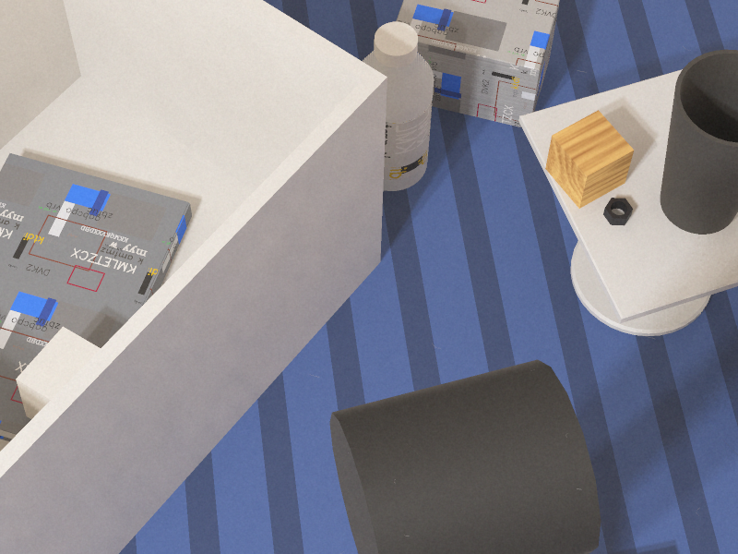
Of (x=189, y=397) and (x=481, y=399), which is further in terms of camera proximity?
(x=189, y=397)

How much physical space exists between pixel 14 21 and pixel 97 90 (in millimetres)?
119

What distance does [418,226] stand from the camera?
1151 mm

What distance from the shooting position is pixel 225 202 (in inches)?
45.53

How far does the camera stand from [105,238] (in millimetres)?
1118

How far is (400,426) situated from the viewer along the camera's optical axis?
50.6 centimetres

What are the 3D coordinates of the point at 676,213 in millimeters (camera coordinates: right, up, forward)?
(199, 41, 997)

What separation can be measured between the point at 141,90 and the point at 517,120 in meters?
0.289

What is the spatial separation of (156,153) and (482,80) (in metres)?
0.255

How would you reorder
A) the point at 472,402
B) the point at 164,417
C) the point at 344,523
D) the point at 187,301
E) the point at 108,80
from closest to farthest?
the point at 472,402 → the point at 187,301 → the point at 164,417 → the point at 344,523 → the point at 108,80

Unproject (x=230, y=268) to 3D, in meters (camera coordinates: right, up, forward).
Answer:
(-0.082, 0.005, 0.908)

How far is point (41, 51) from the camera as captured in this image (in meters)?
1.152

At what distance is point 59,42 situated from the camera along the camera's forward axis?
45.86 inches

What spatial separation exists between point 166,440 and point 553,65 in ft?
1.524

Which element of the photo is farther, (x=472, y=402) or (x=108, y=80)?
(x=108, y=80)

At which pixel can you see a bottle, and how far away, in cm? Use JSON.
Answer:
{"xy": [403, 103], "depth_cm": 107.8}

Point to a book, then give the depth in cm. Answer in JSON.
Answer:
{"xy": [74, 262], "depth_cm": 110.7}

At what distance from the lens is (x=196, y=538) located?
1024 millimetres

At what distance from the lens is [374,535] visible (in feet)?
1.609
